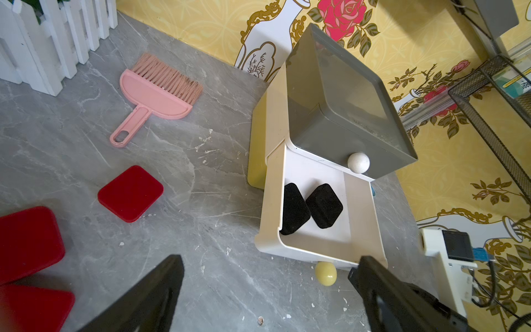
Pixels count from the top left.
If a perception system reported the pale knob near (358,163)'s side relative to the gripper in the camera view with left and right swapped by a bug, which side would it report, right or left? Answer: left
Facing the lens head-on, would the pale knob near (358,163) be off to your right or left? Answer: left
